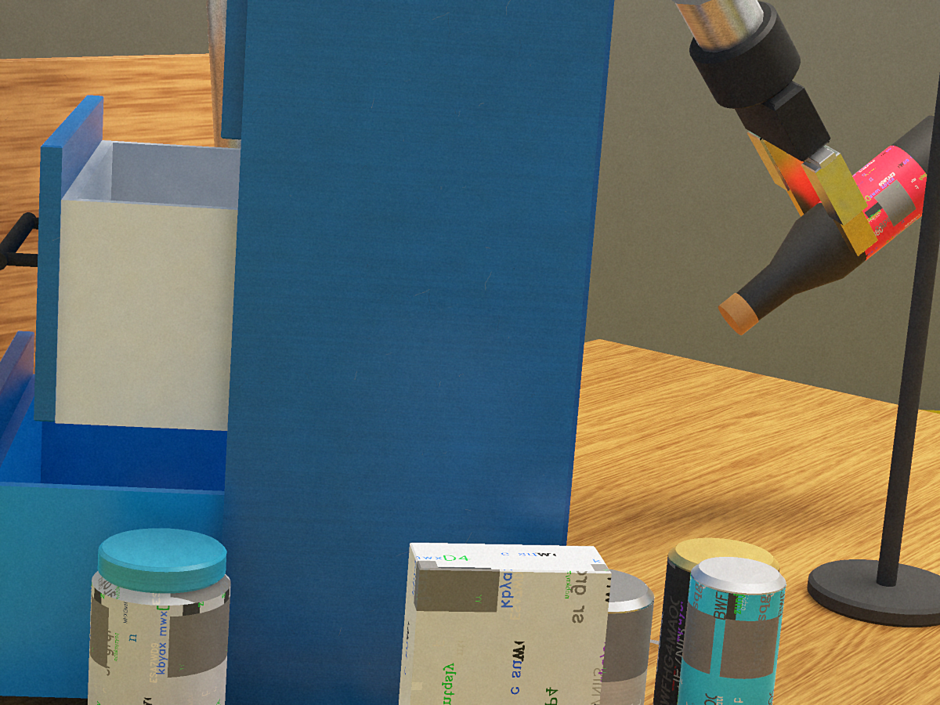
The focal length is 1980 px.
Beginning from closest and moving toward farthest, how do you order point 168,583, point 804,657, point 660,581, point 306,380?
point 168,583, point 306,380, point 804,657, point 660,581

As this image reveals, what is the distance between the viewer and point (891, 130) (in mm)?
4644

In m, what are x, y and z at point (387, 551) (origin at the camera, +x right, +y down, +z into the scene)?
(-0.049, 0.118, 1.170)

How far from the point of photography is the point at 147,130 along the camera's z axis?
1801mm

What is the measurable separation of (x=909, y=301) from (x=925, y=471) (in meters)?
2.976

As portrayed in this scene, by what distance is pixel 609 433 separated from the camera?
1.900m

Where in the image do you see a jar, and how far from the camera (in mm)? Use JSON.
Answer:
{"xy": [159, 620], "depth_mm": 1074}

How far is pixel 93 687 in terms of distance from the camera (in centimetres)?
110.1

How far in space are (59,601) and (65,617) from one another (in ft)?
0.036

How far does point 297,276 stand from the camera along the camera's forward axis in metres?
1.128

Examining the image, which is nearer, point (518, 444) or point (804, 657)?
point (518, 444)

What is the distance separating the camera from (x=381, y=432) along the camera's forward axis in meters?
1.153

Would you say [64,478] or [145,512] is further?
[64,478]

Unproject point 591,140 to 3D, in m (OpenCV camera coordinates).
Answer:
(0.069, -0.120, 1.126)

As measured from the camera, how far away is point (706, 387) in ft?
6.941

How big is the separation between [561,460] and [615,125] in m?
3.456

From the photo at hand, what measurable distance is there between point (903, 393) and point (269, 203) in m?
0.551

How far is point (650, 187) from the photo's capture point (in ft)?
15.110
